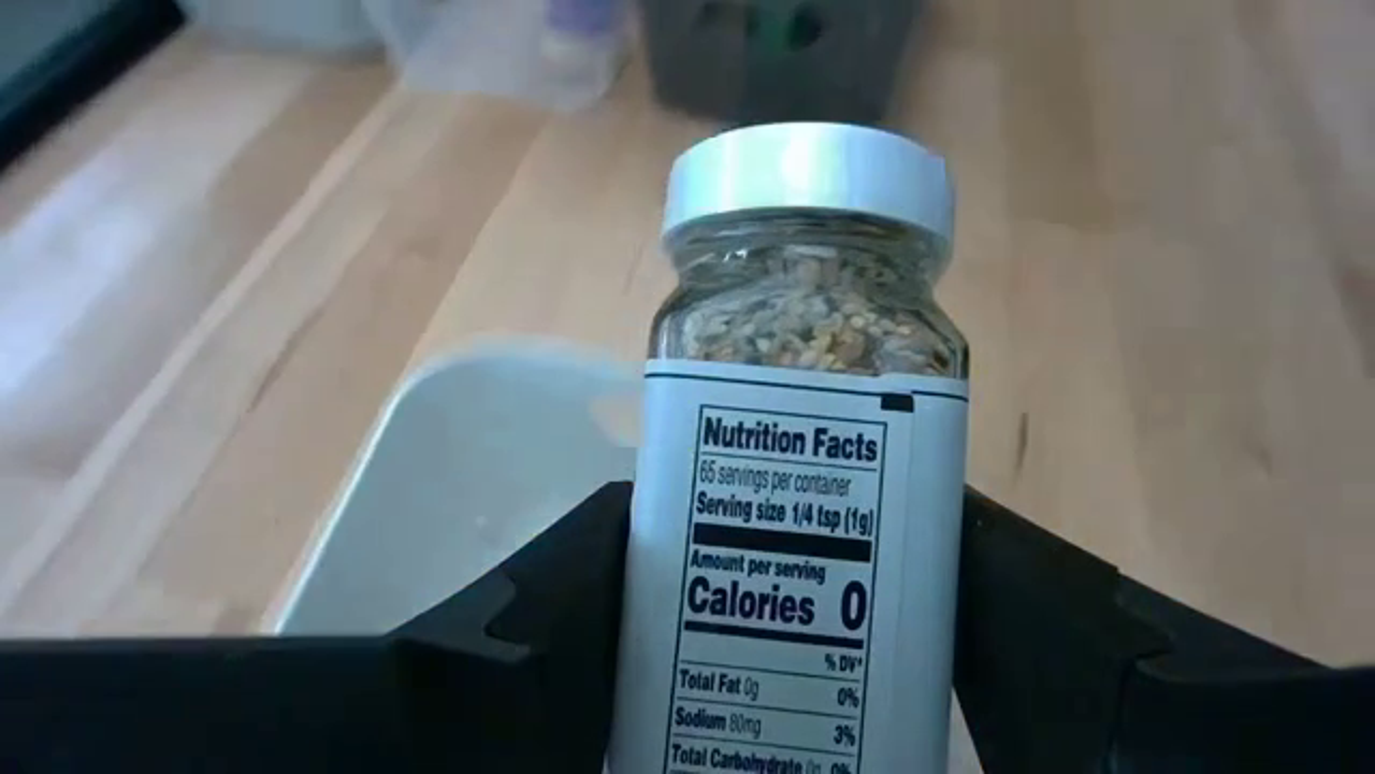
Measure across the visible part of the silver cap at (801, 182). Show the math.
Real size ≈ 3.9 cm
Opposite edges: (671, 175), (952, 191)
Size in the image = √((952 − 671)² + (191 − 175)²) = 281 px
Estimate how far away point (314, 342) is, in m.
0.282
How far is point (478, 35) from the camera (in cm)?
34.2
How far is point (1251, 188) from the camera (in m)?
0.344
